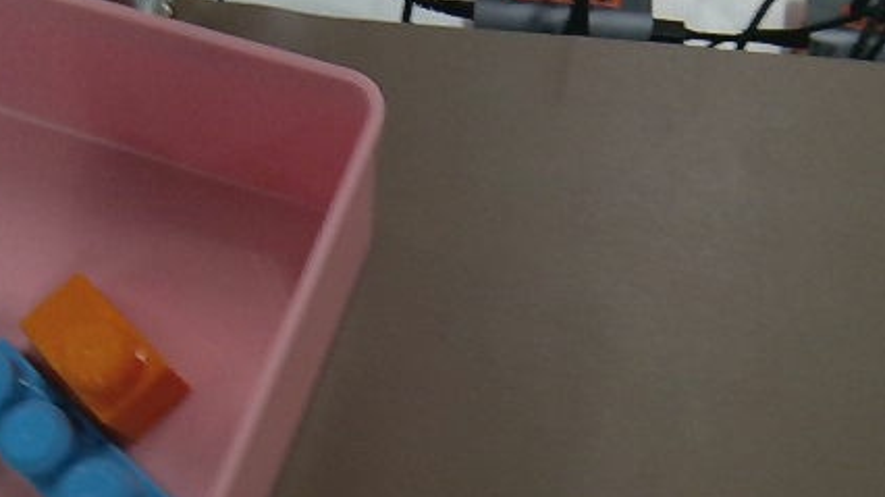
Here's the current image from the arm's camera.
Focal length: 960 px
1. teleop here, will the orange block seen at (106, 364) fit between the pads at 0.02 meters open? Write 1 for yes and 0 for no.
0
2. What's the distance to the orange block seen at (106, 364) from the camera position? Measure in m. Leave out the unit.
0.342
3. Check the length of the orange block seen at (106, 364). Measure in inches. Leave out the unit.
2.4
